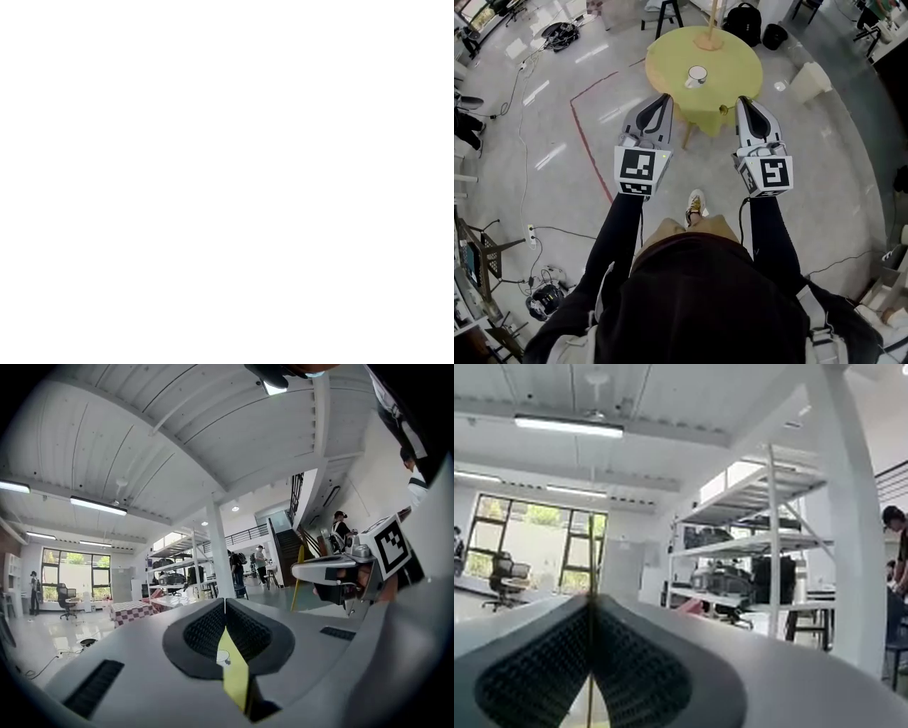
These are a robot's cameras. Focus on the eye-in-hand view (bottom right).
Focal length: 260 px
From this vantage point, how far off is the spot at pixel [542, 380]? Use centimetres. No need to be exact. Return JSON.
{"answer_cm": 202}
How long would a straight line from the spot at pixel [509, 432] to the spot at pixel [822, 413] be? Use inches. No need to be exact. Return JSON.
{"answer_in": 148}
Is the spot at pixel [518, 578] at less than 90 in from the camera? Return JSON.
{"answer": false}
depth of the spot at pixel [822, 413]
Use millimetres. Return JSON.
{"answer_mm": 1734}
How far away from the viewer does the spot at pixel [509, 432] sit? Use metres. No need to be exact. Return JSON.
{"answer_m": 2.98}
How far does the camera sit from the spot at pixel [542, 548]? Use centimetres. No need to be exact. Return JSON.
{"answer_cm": 486}
